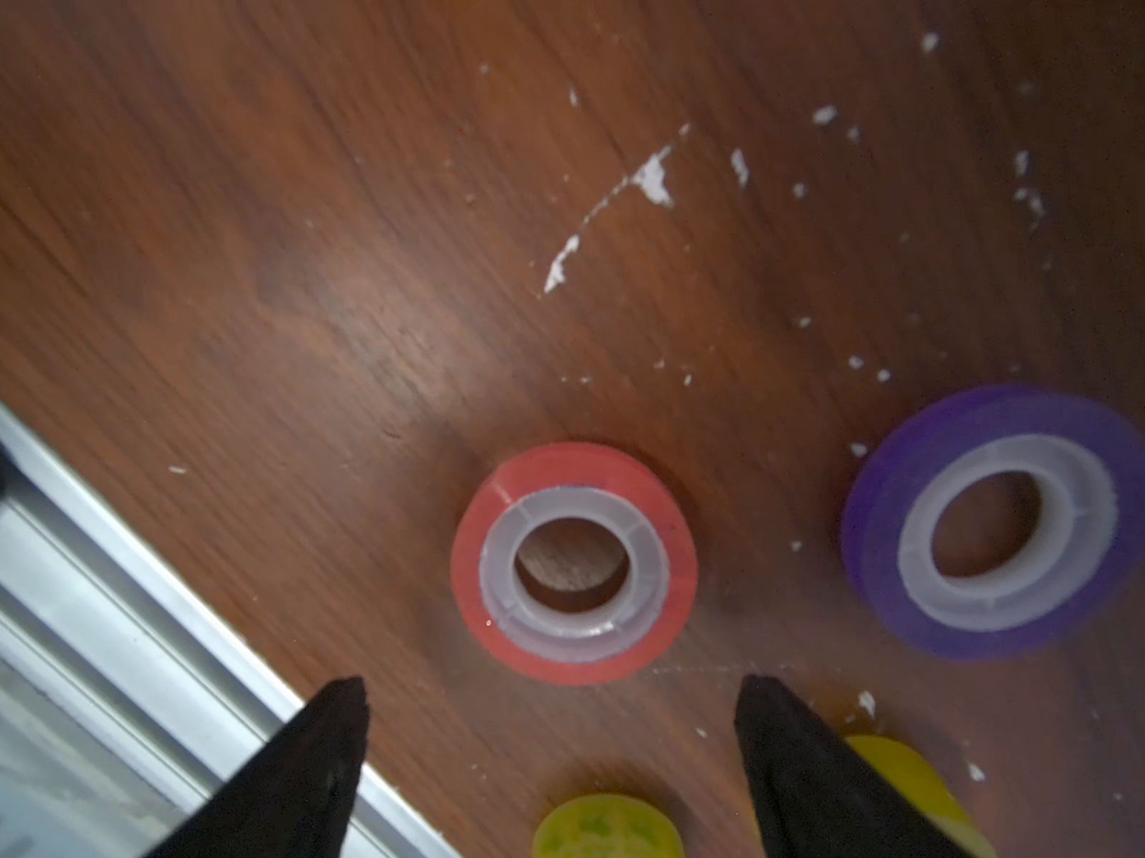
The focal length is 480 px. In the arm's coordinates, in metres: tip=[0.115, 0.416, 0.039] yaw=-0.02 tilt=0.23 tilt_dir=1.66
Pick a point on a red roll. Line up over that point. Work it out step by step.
Red roll: at (575, 560)
Spot straight below the gripper: (532, 657)
Error right in the picture ≈ 0.010 m
Error up in the picture ≈ 0.020 m
Picture right, in the arm's axes = (cos(yaw), sin(yaw)) = (cos(-0.02), sin(-0.02)) = (1.000, -0.020)
Picture up, in the arm's axes = (-sin(yaw), cos(yaw)) = (0.020, 1.000)
Move = error right · picture right + error up · picture up = 0.010 · (1.000, -0.020) + 0.020 · (0.020, 1.000) = (0.010, 0.020) m
Goal = tip + move = (0.115, 0.416) + (0.010, 0.020) = (0.125, 0.436) m
Distance to move = √(0.010² + 0.020²) = 0.022 m
Lined up before moving (within 0.02 m)? 0.022 ≥ 0.02, so no
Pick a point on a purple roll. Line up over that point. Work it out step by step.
Purple roll: at (1001, 522)
Spot straight below the gripper: (532, 657)
Error right in the picture ≈ 0.101 m
Error up in the picture ≈ 0.031 m
Picture right, in the arm's axes = (cos(yaw), sin(yaw)) = (cos(-0.02), sin(-0.02)) = (1.000, -0.020)
Picture up, in the arm's axes = (-sin(yaw), cos(yaw)) = (0.020, 1.000)
Move = error right · picture right + error up · picture up = 0.101 · (1.000, -0.020) + 0.031 · (0.020, 1.000) = (0.102, 0.029) m
Goal = tip + move = (0.115, 0.416) + (0.102, 0.029) = (0.217, 0.445) m
Distance to move = √(0.102² + 0.029²) = 0.106 m
Lined up before moving (within 0.02 m)? 0.106 ≥ 0.02, so no
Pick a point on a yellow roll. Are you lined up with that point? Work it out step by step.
Yellow roll: at (606, 830)
Spot straight below the gripper: (532, 657)
Error right in the picture ≈ 0.019 m
Error up in the picture ≈ -0.049 m
Picture right, in the arm's axes = (cos(yaw), sin(yaw)) = (cos(-0.02), sin(-0.02)) = (1.000, -0.020)
Picture up, in the arm's axes = (-sin(yaw), cos(yaw)) = (0.020, 1.000)
Move = error right · picture right + error up · picture up = 0.019 · (1.000, -0.020) + (-0.049) · (0.020, 1.000) = (0.018, -0.049) m
Goal = tip + move = (0.115, 0.416) + (0.018, -0.049) = (0.133, 0.367) m
Distance to move = √(0.018² + (-0.049)²) = 0.052 m
Lined up (within 0.02 m)? 0.052 ≥ 0.02, so no
